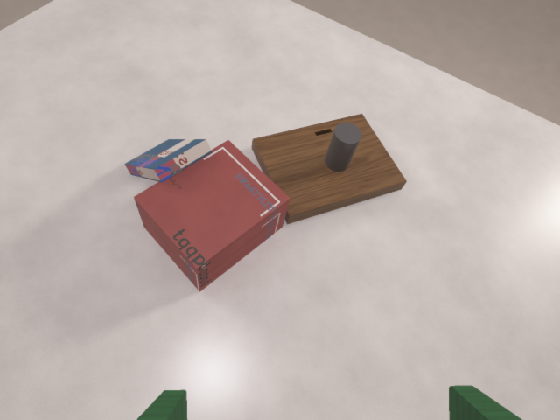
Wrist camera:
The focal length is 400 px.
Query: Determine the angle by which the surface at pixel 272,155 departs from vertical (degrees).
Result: 90°.
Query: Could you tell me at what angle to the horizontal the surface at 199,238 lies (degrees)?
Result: 0°.
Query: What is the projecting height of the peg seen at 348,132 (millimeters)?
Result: 39mm.
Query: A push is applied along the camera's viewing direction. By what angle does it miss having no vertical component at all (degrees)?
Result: 58°.
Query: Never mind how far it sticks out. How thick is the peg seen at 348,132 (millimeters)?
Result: 23mm.
